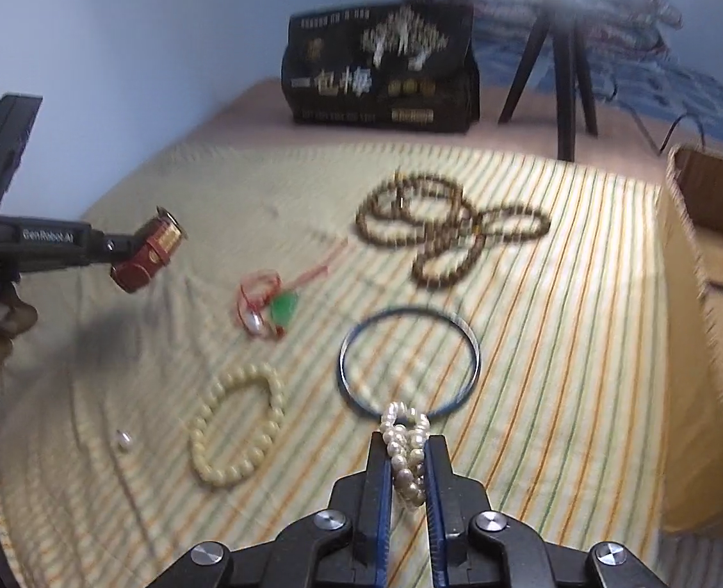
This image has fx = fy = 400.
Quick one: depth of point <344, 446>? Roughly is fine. 17cm.
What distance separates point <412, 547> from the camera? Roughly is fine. 13cm.
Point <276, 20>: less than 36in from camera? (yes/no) yes
